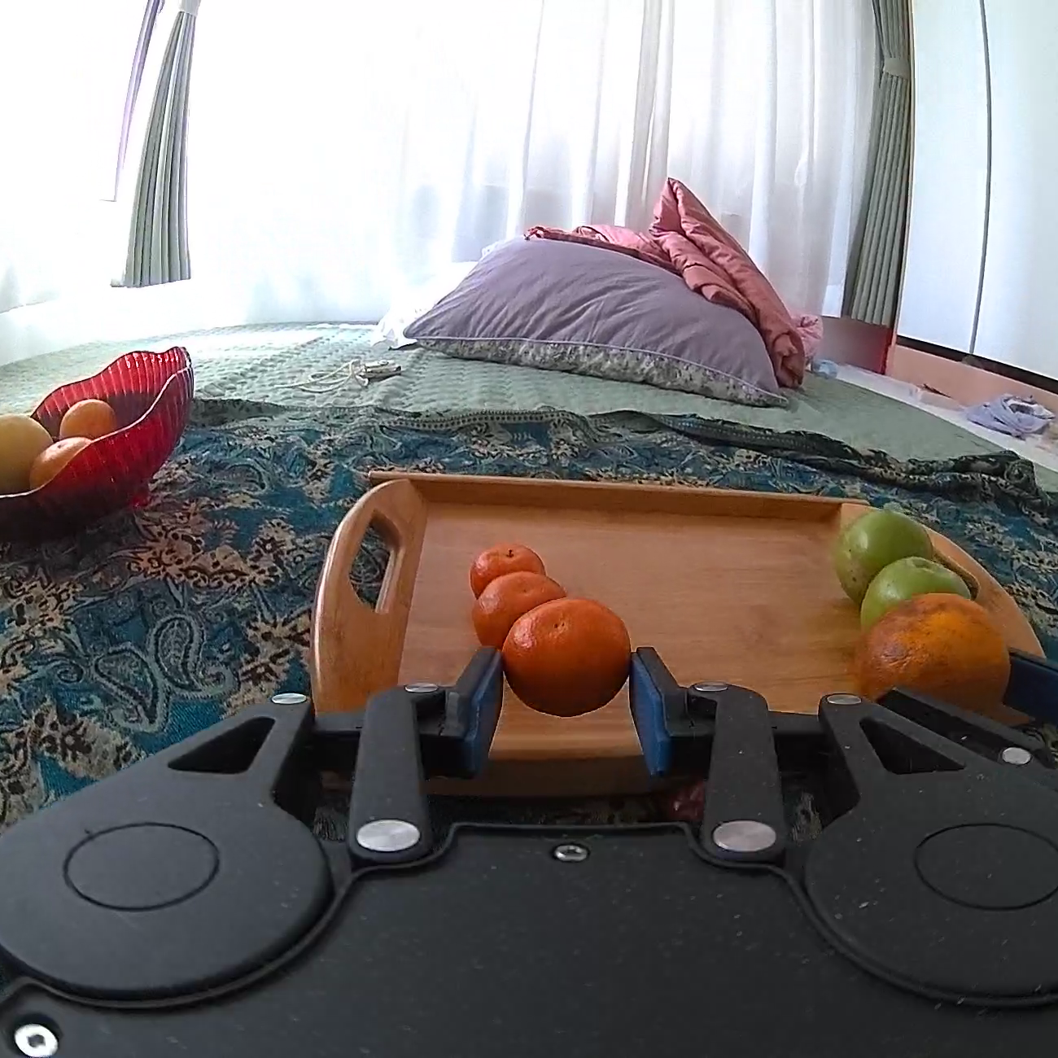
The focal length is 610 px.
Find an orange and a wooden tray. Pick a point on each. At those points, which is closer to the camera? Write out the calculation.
Orange: pixel (566, 655), depth ≈ 14.2 cm
Wooden tray: pixel (715, 578), depth ≈ 33.9 cm
Comparison: 14.2 < 33.9
Answer: orange
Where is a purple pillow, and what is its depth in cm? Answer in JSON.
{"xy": [539, 303], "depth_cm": 103.2}
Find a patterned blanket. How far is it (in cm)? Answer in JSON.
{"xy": [68, 659], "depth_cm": 20.2}
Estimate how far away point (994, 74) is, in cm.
97.5
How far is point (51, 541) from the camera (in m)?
0.290
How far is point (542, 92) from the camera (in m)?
1.402
